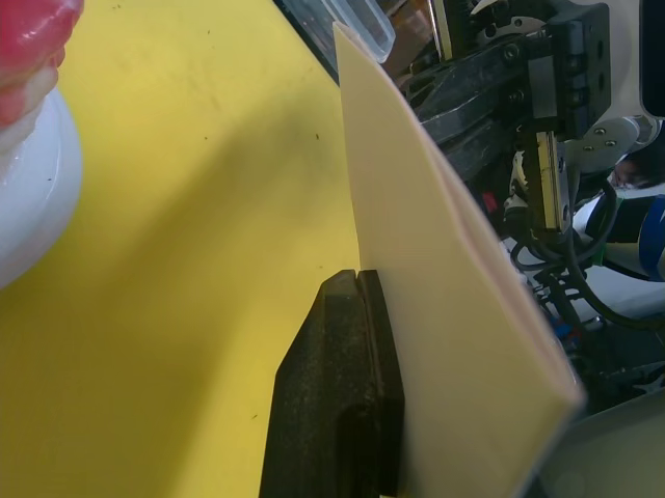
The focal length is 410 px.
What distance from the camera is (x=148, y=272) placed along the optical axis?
154mm

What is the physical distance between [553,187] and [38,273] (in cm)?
17.7

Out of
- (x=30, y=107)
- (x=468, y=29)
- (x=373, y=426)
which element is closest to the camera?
(x=373, y=426)

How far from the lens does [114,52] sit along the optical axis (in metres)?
0.19

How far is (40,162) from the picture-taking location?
120 mm

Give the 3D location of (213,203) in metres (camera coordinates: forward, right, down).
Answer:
(0.196, -0.057, -0.021)

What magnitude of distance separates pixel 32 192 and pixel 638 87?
0.20 m

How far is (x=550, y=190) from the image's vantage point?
5.89 inches

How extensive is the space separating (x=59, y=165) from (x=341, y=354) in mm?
118

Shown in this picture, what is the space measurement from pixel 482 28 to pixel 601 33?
0.04 m

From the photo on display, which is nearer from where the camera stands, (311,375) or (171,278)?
(311,375)

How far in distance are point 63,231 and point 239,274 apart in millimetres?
73

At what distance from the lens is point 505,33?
137mm

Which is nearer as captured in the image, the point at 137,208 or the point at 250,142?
the point at 137,208

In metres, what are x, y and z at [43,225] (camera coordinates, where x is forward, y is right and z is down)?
(0.120, -0.086, -0.007)

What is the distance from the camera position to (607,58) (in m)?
0.13

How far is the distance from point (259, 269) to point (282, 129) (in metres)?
0.12

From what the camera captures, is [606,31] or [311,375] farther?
[606,31]

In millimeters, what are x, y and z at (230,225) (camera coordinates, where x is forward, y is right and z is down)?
(197, -50, -11)

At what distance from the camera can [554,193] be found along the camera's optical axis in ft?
0.49

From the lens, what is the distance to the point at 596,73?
0.408ft

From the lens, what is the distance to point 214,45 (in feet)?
0.85

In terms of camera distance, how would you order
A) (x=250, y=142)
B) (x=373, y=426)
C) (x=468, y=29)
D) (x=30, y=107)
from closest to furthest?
1. (x=373, y=426)
2. (x=30, y=107)
3. (x=468, y=29)
4. (x=250, y=142)
